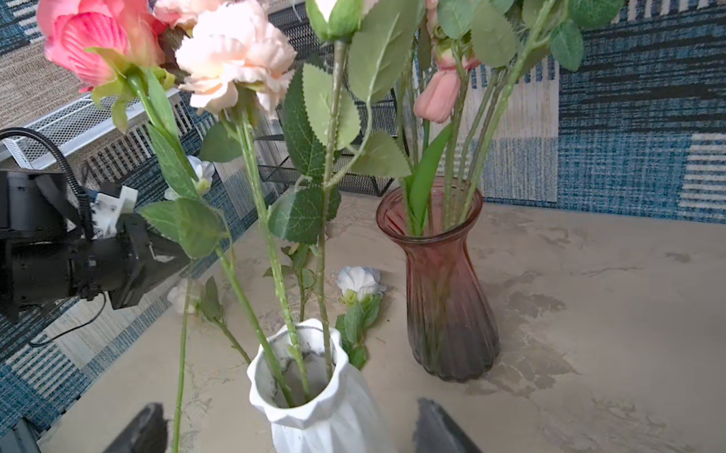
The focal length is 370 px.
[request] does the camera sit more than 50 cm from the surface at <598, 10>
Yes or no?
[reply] No.
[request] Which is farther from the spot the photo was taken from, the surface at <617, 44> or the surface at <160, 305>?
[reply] The surface at <160, 305>.
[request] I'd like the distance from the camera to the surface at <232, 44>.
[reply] About 20.5 cm.
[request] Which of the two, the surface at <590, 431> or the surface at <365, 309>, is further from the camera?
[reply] The surface at <365, 309>.
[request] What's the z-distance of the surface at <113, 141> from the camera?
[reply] About 64.3 cm.
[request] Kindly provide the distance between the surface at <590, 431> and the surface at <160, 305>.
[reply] About 75.4 cm.
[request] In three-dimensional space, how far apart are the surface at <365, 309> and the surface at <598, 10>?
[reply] About 40.7 cm.
